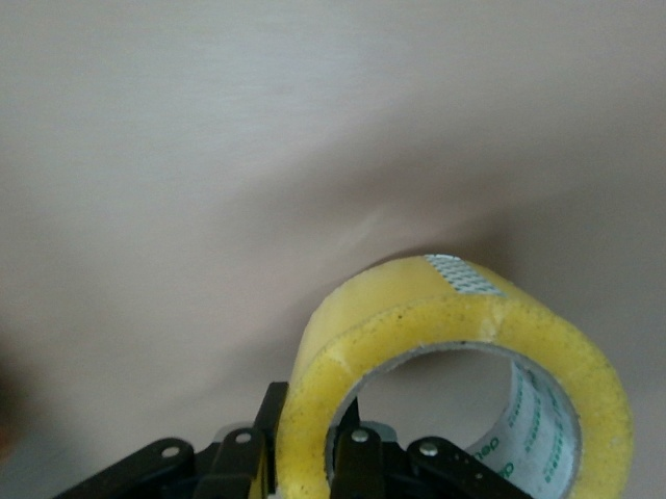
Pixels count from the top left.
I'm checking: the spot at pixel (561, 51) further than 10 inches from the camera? No
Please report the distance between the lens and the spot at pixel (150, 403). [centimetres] ~20.6 centimetres
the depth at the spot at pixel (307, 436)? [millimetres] ~119 millimetres
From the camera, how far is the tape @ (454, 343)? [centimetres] ~11.4 centimetres
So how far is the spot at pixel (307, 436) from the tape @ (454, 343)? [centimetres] ~5.1 centimetres
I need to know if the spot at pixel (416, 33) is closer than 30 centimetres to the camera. Yes
